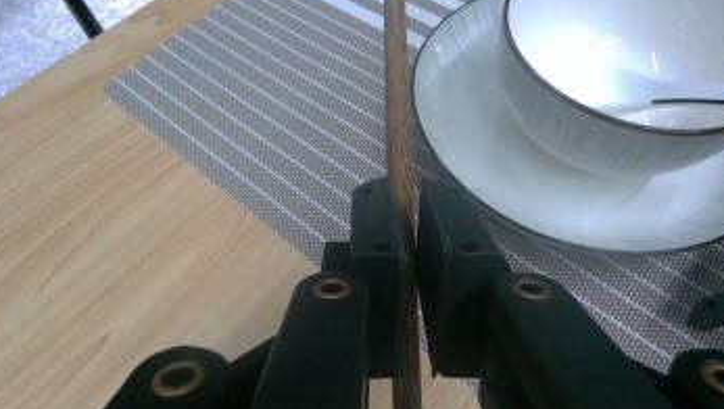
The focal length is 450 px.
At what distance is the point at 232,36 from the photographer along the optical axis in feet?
1.01

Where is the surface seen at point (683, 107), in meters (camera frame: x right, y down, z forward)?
(0.131, -0.040, 0.183)

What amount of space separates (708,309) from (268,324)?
182 millimetres

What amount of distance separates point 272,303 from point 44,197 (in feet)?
0.49

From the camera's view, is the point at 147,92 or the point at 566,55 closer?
the point at 566,55

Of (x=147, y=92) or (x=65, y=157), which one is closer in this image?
(x=65, y=157)

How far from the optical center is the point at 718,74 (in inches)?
7.73

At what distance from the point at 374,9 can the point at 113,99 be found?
7.15 inches

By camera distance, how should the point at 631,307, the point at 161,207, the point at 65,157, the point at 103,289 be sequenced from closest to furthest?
the point at 631,307 < the point at 103,289 < the point at 161,207 < the point at 65,157

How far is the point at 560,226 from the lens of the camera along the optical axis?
0.689 feet

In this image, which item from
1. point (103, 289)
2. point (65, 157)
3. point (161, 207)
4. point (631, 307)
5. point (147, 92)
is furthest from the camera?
point (147, 92)

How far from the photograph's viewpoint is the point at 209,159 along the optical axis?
25.6 cm

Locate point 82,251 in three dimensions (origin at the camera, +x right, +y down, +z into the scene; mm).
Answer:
(-144, 24, 232)

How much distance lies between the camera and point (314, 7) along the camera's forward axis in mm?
318

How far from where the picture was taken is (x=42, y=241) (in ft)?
0.78

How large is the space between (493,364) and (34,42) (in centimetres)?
157.0

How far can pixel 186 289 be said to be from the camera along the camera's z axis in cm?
21.8

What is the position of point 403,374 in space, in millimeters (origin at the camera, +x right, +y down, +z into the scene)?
(8, 32, 86)

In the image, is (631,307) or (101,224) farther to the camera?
(101,224)

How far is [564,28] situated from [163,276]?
237mm

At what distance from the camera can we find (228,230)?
233mm

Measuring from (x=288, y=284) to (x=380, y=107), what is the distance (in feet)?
0.39

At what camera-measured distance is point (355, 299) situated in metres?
0.07
